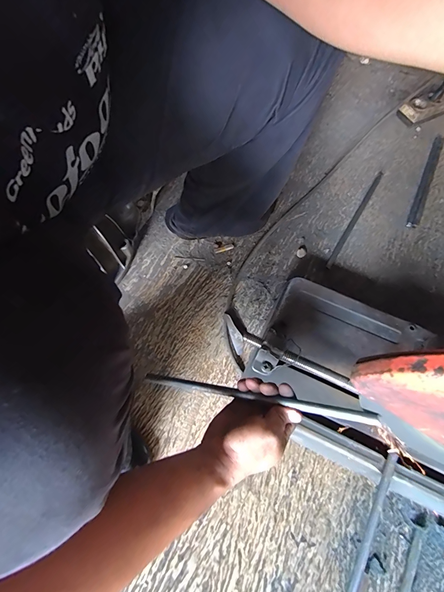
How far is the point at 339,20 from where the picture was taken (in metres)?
0.213

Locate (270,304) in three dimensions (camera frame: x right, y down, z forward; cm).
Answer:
(9.6, 1.6, 61.9)

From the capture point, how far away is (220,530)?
0.471 m

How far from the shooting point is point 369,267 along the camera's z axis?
0.655 metres

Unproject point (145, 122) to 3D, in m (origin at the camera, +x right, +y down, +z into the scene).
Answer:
(-0.082, -0.188, 0.336)

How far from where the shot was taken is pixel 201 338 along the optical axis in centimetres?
59.2

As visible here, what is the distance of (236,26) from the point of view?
281 millimetres

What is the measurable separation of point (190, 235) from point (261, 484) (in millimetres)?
458

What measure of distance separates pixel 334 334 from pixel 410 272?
0.263 metres

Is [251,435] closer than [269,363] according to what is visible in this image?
Yes

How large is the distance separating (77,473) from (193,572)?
440 millimetres

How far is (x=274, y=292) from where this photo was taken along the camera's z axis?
63.0cm

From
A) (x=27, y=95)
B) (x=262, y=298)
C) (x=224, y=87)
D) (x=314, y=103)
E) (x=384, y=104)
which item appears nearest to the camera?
(x=27, y=95)

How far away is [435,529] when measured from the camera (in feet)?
1.553

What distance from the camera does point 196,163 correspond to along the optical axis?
15.88 inches

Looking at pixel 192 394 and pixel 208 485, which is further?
pixel 192 394

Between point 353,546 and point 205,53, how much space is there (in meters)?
0.664

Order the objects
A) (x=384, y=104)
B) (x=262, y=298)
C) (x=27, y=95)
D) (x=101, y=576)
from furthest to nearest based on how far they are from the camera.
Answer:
1. (x=384, y=104)
2. (x=262, y=298)
3. (x=101, y=576)
4. (x=27, y=95)

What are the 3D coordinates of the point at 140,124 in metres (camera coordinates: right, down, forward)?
(-0.089, -0.186, 0.338)

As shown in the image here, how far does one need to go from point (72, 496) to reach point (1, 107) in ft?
0.624

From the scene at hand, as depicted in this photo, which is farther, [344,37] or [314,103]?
[314,103]

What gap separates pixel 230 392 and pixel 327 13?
0.370m

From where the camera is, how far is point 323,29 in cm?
23.0
